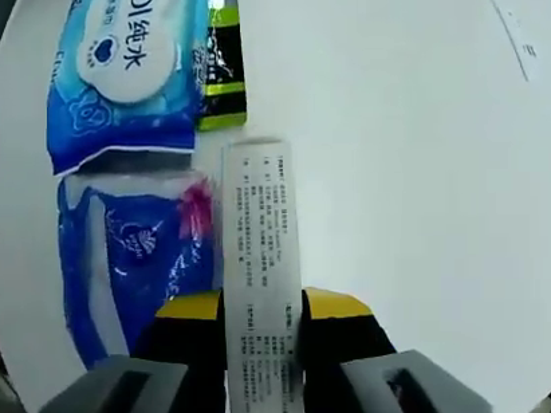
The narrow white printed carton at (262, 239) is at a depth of 10.3 cm.
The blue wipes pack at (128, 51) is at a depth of 13.2 cm.
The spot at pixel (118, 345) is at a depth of 11.7 cm.
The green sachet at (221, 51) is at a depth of 16.5 cm.
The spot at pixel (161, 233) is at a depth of 11.6 cm.
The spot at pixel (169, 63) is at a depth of 13.3 cm.
